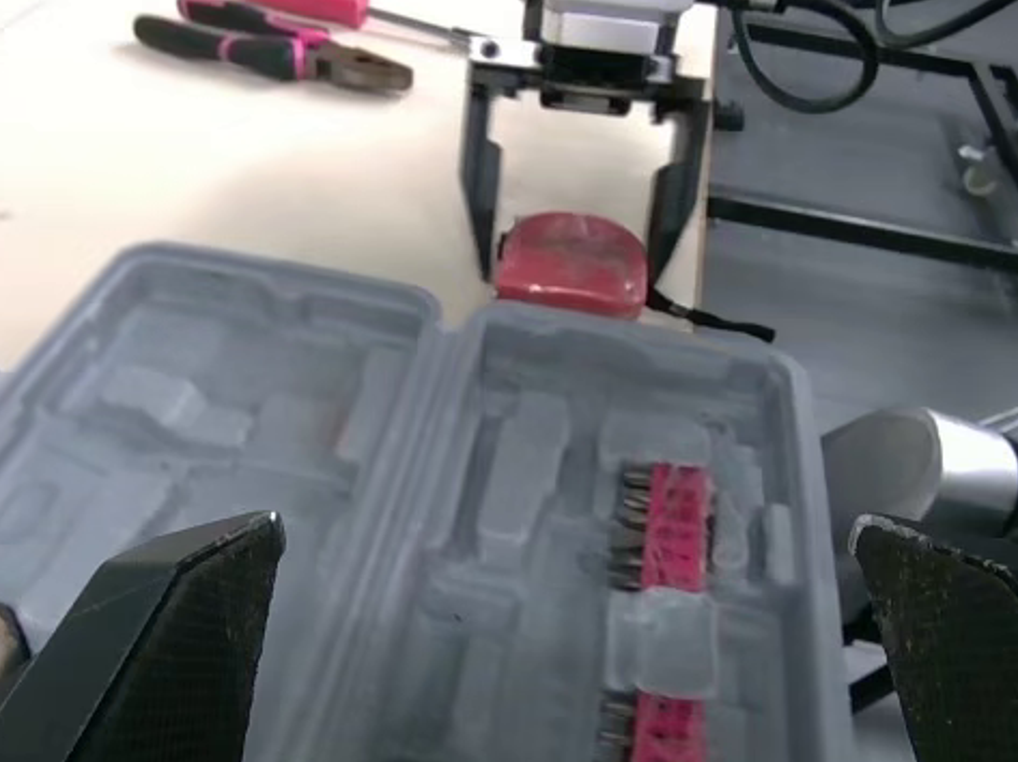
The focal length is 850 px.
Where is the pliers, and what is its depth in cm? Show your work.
Location: (220, 29)
Edges: (149, 15), (411, 76)
Apparent span = sqrt((411 - 149)^2 + (76 - 15)^2) = 269 px
True span: about 14.5 cm
Depth = focal length * true span / apparent span = 850 * 14.5 / 269 = 45.8 cm
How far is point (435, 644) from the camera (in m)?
0.222
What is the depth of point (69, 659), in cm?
6.4
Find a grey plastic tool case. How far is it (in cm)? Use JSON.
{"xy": [450, 636], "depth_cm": 22.4}
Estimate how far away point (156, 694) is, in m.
0.066
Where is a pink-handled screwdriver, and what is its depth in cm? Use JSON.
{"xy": [302, 3], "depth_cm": 49.5}
